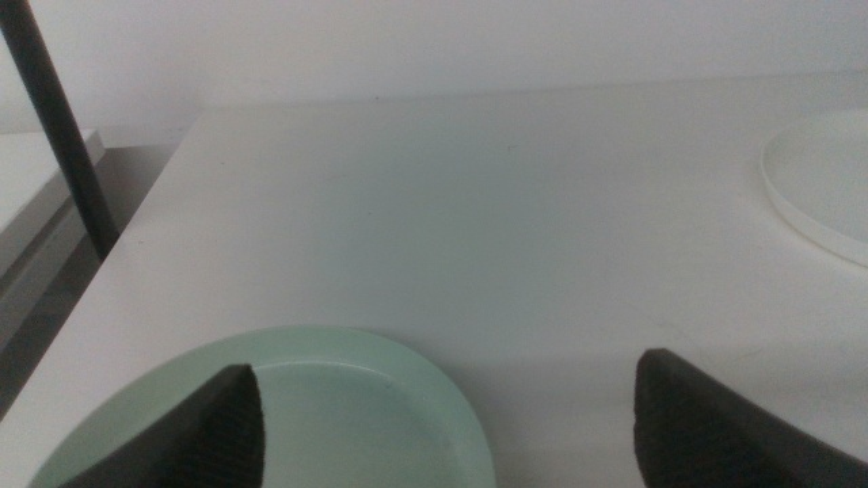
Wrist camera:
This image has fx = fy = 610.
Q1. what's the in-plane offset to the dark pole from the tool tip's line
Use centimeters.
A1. left 24.3 cm, up 5.9 cm

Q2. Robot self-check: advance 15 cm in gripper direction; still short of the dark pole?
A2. yes

